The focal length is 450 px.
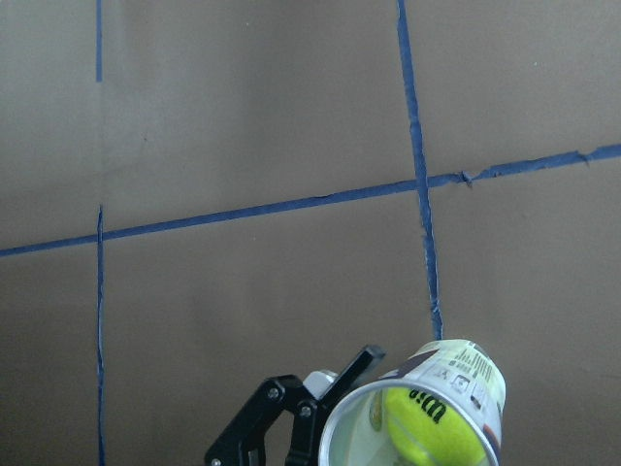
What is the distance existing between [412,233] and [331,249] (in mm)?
80

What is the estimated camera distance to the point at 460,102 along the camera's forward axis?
402mm

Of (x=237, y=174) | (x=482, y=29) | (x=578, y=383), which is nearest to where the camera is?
(x=578, y=383)

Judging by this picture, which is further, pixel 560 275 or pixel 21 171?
pixel 21 171

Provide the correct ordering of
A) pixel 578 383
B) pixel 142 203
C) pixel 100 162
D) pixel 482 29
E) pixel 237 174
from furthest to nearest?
pixel 100 162 > pixel 142 203 > pixel 237 174 > pixel 482 29 > pixel 578 383

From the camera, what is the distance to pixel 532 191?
0.37 metres

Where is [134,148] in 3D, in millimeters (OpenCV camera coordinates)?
(-220, -104, 557)

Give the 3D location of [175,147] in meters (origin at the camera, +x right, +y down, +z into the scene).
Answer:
(-0.161, -0.100, 0.530)

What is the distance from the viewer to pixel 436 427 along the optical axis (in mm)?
214

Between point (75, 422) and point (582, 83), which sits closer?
point (582, 83)

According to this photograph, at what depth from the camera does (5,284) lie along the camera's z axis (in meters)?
0.63

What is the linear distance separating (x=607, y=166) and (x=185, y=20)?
476 millimetres

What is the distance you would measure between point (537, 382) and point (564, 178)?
0.543 feet

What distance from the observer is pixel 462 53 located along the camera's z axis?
40.5 centimetres

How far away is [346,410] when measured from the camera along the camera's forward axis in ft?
0.69

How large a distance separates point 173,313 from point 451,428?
1.222 feet

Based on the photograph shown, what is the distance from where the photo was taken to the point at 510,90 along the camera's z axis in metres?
0.39

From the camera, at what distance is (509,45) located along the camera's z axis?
0.39m

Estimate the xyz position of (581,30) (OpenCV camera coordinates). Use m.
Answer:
(0.222, -0.166, 0.368)

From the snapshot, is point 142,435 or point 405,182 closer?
point 405,182

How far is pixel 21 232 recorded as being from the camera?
0.63 metres

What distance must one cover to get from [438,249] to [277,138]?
0.20 metres

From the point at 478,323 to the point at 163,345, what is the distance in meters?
0.34
